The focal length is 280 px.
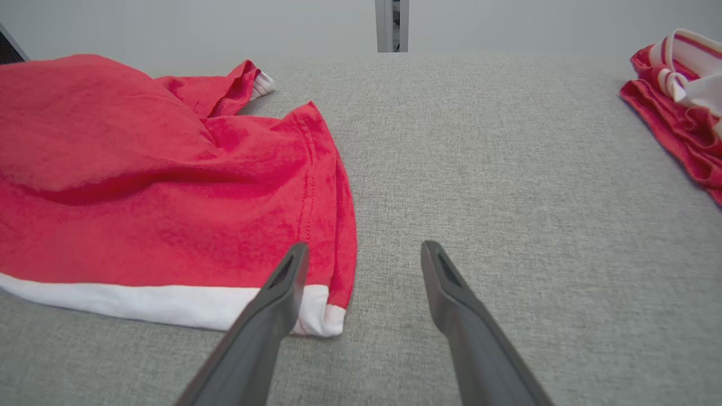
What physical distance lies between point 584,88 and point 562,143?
0.095 m

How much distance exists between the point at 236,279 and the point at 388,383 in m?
0.074

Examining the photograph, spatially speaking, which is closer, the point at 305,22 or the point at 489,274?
the point at 489,274

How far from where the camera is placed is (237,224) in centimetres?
13.2

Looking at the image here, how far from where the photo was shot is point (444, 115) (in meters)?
0.201

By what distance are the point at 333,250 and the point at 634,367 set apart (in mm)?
117

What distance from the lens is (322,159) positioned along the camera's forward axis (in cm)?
16.4

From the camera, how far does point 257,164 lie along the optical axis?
154 mm

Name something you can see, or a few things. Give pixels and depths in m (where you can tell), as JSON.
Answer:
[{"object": "shorts", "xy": [140, 186], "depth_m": 0.150}, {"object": "folded garment", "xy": [676, 96]}]

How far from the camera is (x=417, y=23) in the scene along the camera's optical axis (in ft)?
1.808

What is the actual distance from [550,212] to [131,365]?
0.199 meters

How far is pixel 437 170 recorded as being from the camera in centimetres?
16.2

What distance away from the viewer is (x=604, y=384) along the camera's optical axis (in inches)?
3.50

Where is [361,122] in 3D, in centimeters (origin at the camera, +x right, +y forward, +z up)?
(0.3, 20.3, 5.8)

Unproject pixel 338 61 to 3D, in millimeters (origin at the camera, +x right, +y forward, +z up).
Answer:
(-21, 305, 154)

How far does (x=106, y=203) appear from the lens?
15.4cm

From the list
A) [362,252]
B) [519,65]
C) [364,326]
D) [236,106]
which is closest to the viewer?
[364,326]

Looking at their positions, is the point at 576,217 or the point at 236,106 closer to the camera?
the point at 576,217
